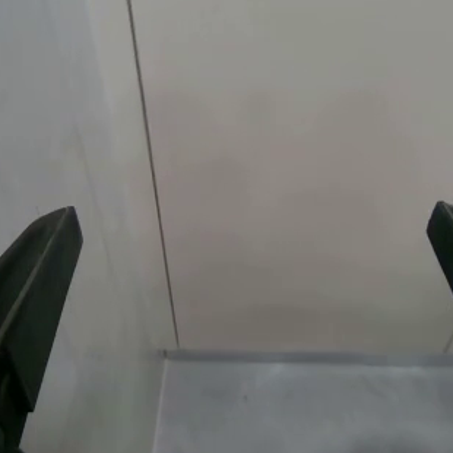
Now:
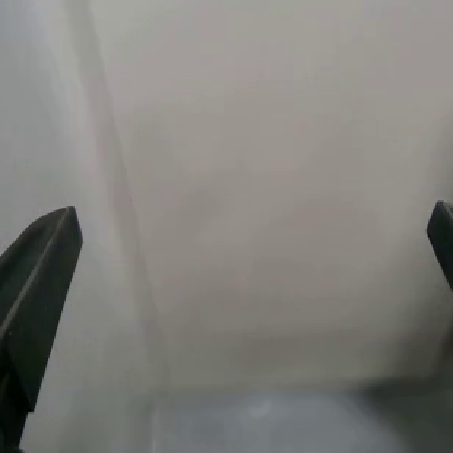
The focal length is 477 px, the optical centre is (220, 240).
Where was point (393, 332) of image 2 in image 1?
[409, 304]
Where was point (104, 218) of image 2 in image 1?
[125, 169]
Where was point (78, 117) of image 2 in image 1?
[104, 61]
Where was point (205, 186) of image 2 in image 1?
[228, 140]
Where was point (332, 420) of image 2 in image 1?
[341, 391]
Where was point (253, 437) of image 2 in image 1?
[261, 403]
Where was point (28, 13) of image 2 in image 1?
out of view
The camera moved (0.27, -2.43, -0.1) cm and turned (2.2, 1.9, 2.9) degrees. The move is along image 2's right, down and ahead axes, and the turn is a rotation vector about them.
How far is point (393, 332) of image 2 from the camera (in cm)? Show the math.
In image 1: (409, 304)
Lens distortion: small
With the camera's turn undone = (409, 304) rotated by (-2.2, -1.9, -2.9) degrees = (395, 313)
Disparity in y = 313 - 332 = -19 px
Pixels from centre = 313 - 240 = 73 px
Depth = (focal length * move down - pixels from centre * move ahead) / disparity = (477 * (-2.43) - 73 * (-0.1)) / (-19) = (-1159.11 - (-7.3)) / (-19) = -1151.81 / (-19) = 60.6 cm
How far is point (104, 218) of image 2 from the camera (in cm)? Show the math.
In image 1: (125, 169)
Lens distortion: small
With the camera's turn undone = (125, 169) rotated by (-2.2, -1.9, -2.9) degrees = (106, 192)
Disparity in y = 192 - 218 = -26 px
Pixels from centre = 192 - 240 = -48 px
Depth = (focal length * move down - pixels from centre * move ahead) / disparity = (477 * (-2.43) - (-48) * (-0.1)) / (-26) = (-1159.11 - 4.8) / (-26) = -1163.91 / (-26) = 44.8 cm
